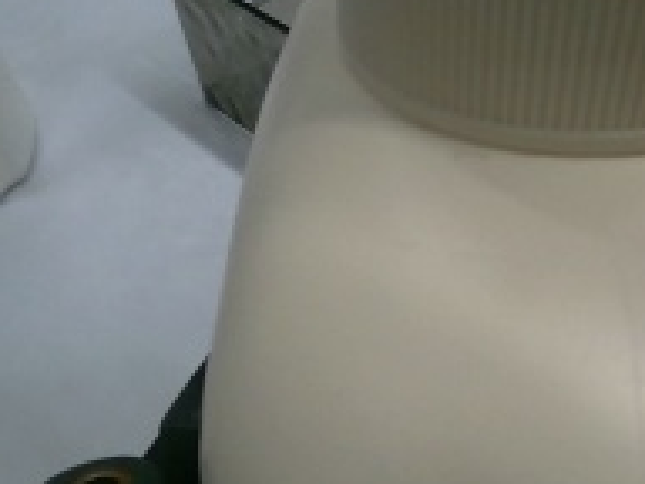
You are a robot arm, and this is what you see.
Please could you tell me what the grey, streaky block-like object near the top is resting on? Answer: A pale, whitish surface
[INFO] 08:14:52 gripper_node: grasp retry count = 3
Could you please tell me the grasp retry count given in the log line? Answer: The grasp retry count is 3.
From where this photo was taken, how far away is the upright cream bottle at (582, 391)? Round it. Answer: 6 cm.
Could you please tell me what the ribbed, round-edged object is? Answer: A bottle cap, it seems
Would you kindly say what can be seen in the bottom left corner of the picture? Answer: It is a dark part with a rounded end, probably part of the gripper.
